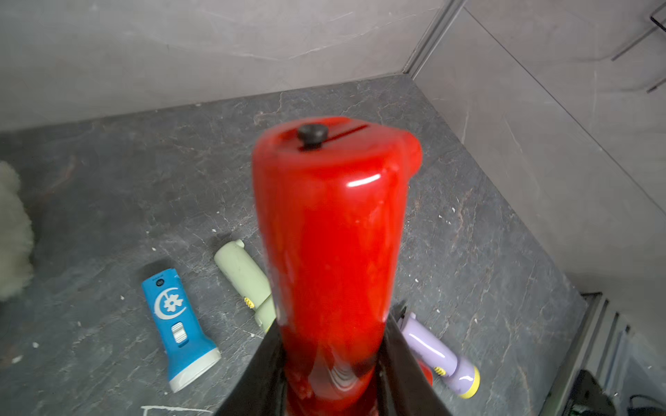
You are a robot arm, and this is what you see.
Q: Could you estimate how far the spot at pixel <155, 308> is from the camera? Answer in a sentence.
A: The camera is 252 millimetres from the spot at pixel <155, 308>.
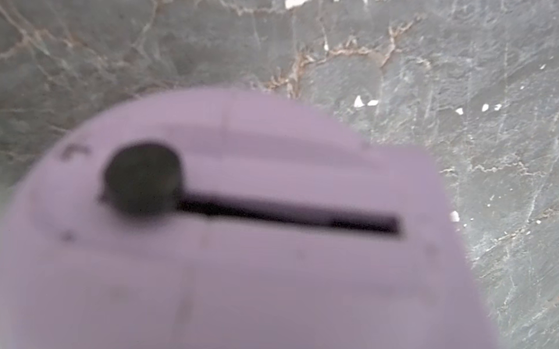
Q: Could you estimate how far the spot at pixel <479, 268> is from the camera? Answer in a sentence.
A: The camera is 207 millimetres from the spot at pixel <479, 268>.
